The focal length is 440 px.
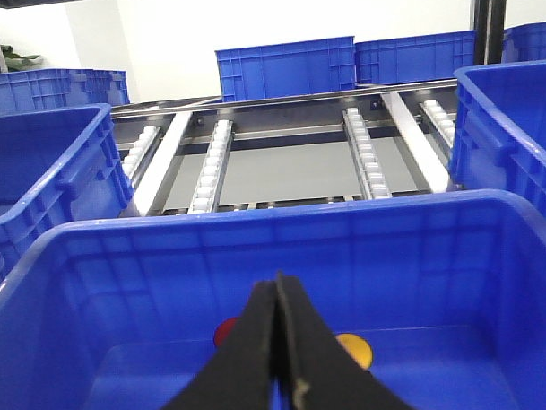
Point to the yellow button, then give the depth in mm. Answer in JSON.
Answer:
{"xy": [358, 348], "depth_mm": 372}

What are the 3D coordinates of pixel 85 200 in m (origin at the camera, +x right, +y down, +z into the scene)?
(-0.252, -0.006, 0.594)

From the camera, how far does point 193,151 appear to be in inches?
41.11

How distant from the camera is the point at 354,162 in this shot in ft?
2.85

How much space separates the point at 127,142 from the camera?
3.565ft

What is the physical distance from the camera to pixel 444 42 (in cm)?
168.2

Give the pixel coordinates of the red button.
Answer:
[224, 331]

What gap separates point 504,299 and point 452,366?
84mm

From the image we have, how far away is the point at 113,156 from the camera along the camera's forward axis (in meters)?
0.69

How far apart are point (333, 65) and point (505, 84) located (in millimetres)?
786

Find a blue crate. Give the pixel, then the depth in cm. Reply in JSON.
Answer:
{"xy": [254, 227], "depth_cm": 40.3}

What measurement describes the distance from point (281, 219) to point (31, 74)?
1.36m

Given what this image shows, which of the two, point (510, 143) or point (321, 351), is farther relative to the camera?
point (510, 143)

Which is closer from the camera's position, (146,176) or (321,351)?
(321,351)

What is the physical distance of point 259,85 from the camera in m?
1.43

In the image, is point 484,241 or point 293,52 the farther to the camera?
point 293,52

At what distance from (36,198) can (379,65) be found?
59.99 inches

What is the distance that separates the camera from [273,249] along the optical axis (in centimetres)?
41.7

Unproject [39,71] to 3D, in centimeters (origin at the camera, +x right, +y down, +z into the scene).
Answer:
(-75.3, -43.2, 141.7)

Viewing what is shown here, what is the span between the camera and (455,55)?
66.37 inches
